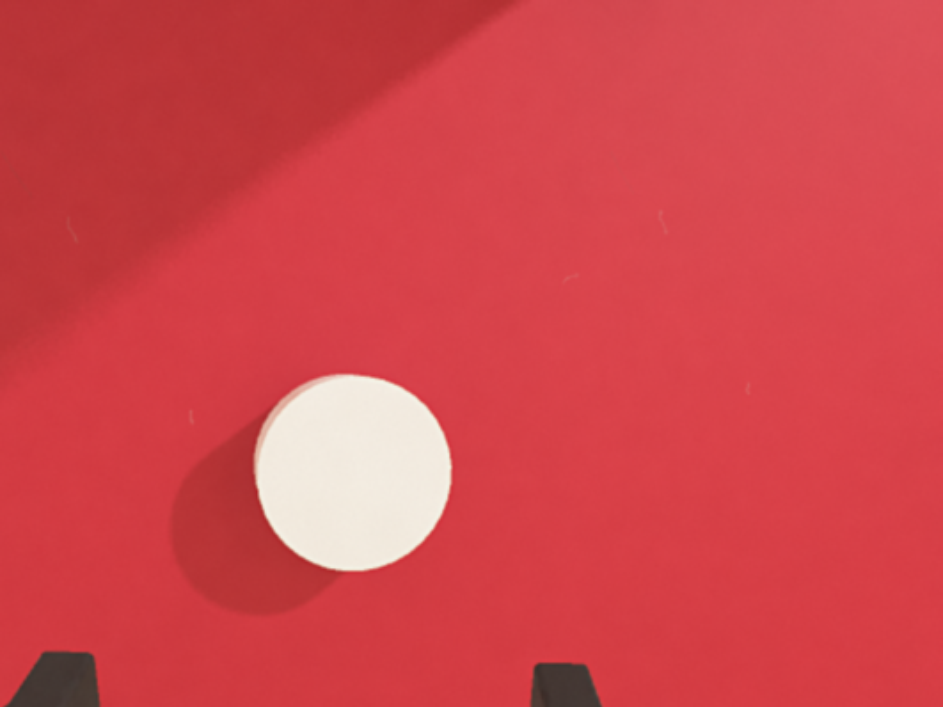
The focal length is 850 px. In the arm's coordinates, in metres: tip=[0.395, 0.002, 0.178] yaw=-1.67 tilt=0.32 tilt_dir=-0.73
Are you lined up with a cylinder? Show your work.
Cylinder: pixel (352, 471)
Spot straight below the gripper: (274, 546)
Offset right in the picture ≈ 0.017 m
Offset up in the picture ≈ 0.022 m
Picture right, in the arm's axes = (cos(yaw), sin(yaw)) = (cos(-1.67), sin(-1.67)) = (-0.099, -0.995)
Picture up, in the arm's axes = (-sin(yaw), cos(yaw)) = (0.995, -0.099)
Move = offset right × picture right + offset up × picture up = 0.017 × (-0.099, -0.995) + 0.022 × (0.995, -0.099) = (0.020, -0.019) m
New position = tip + move = (0.395, 0.002) + (0.020, -0.019) = (0.415, -0.017) m
Length of the move = √(0.020² + (-0.019)²) = 0.028 m
Lined up (within 0.02 m)? 0.028 ≥ 0.02, so no
